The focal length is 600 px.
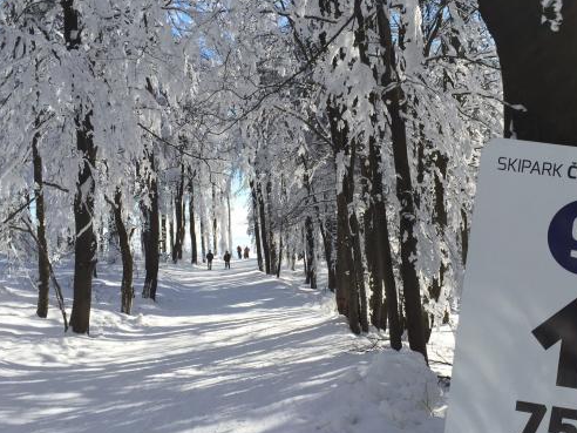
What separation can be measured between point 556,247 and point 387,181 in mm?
9774

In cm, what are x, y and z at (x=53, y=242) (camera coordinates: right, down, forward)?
(-591, 64, 1550)

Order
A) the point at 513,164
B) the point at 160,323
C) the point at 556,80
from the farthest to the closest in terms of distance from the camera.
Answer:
the point at 160,323 → the point at 556,80 → the point at 513,164

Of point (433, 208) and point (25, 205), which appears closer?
point (25, 205)

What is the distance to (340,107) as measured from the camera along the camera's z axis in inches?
423

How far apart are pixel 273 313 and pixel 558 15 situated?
15946 mm

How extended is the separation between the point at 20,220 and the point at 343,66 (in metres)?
6.77

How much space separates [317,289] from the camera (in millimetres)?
29077

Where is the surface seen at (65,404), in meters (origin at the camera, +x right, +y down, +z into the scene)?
(-2.57, 2.15, 7.19)

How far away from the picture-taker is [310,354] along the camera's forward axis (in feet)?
31.0

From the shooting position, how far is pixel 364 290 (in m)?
13.0

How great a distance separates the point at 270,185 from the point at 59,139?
13385 mm

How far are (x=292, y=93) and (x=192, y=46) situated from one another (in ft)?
15.2

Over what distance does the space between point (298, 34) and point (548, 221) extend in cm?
1071

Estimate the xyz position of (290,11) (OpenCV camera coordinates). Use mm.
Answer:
(23, -2701, 7821)

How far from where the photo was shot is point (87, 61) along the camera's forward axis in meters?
10.5

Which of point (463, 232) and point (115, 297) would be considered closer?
point (463, 232)

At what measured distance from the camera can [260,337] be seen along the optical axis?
1217 centimetres

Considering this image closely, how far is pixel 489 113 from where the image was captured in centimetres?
1163

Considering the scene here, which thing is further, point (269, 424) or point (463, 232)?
point (463, 232)

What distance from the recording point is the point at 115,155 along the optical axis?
11.1 m

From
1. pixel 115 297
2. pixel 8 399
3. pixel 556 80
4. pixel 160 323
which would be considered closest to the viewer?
pixel 556 80

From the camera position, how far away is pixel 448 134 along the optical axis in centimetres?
874
